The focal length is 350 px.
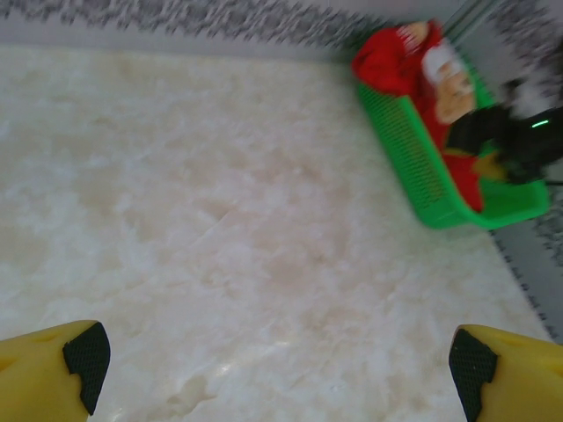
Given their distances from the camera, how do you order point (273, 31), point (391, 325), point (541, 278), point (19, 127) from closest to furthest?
1. point (19, 127)
2. point (391, 325)
3. point (273, 31)
4. point (541, 278)

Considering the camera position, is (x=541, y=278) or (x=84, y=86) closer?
(x=84, y=86)

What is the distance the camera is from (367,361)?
413 mm

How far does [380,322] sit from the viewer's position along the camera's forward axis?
447mm

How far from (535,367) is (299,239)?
0.38 meters

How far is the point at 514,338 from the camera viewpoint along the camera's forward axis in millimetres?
81

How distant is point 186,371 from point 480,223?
419 millimetres

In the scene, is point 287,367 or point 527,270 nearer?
point 287,367

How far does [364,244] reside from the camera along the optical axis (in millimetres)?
493

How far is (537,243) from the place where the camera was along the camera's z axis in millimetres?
637

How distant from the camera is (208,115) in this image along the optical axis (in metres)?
0.47

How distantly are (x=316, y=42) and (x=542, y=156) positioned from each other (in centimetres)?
38.0

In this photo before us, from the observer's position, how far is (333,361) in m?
0.39

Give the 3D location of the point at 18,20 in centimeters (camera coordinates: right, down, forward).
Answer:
(-28.0, -21.0, 37.3)

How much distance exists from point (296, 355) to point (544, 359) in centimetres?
33.3

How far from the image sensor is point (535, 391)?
65 mm

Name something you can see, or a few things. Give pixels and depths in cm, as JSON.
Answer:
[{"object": "basket", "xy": [405, 149], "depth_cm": 54.3}, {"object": "red shirt", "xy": [397, 61], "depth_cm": 58.5}, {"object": "marble tabletop", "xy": [221, 220], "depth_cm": 41.1}]

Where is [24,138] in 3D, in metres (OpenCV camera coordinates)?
(-0.260, -0.078, 0.353)
